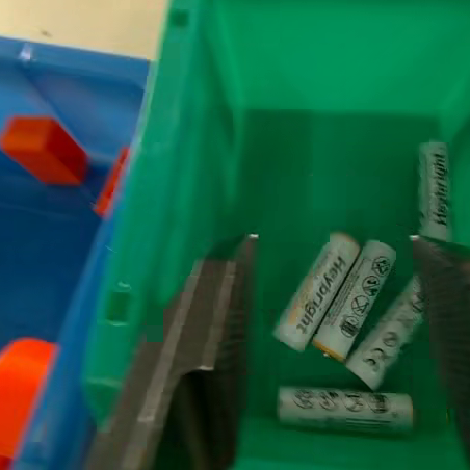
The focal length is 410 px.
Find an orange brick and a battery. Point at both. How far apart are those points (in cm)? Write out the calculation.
Orange brick: at (35, 141), depth: about 18.1 cm
Battery: at (347, 313), depth: about 16.7 cm
Gap across the image: about 15.4 cm
Depth gap = 18.1 - 16.7 = 1.4 cm
Straight-line distance = sqrt(gap across the image^2 + depth gap^2) = sqrt(15.4^2 + 1.4^2) = 15.5 cm
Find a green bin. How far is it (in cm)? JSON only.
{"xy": [269, 132], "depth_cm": 21.0}
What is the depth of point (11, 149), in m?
0.18
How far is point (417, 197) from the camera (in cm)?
19.5
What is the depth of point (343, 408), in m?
0.15
